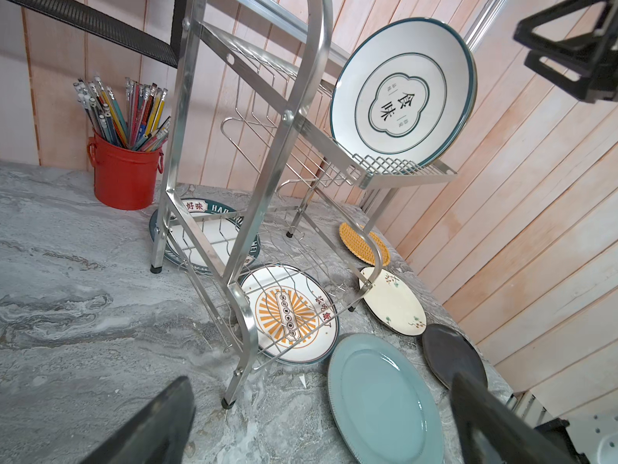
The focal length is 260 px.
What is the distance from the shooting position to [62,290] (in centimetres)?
35.3

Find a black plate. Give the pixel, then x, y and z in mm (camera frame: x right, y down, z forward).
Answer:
(453, 353), at (347, 272, 599)

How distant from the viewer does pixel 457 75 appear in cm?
32.3

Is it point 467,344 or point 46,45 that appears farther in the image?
point 467,344

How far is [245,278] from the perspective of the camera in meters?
0.49

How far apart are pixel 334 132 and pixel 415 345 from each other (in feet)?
1.53

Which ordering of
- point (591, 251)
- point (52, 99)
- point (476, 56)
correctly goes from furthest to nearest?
point (476, 56) > point (591, 251) > point (52, 99)

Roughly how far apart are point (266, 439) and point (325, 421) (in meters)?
0.09

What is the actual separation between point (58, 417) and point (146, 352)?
90 mm

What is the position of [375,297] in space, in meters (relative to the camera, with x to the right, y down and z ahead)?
(0.164, 0.152, 0.625)

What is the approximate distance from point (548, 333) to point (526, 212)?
11.61 inches

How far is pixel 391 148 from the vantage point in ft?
1.24

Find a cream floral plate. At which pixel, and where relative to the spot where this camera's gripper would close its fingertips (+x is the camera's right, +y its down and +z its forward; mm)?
(393, 301), offset (213, 112, 555)

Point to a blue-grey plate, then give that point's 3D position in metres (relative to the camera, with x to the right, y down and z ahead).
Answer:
(383, 401), at (0.128, 0.272, 0.432)

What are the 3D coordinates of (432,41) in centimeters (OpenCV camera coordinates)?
(16.4, -23.4, 34.3)

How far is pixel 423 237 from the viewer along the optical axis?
0.88 m

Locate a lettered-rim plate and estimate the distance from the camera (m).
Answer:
[220,233], 0.549 m

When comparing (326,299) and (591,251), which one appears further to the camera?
(591,251)

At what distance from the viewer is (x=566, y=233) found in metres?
0.61

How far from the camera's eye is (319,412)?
14.87 inches

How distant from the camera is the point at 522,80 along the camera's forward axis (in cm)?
68.4

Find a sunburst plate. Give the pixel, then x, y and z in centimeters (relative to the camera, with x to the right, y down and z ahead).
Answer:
(286,317), at (-4.0, 14.7, 47.2)

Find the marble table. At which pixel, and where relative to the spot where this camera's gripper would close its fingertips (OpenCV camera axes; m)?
[38,289], offset (-0.344, 0.015, 0.249)
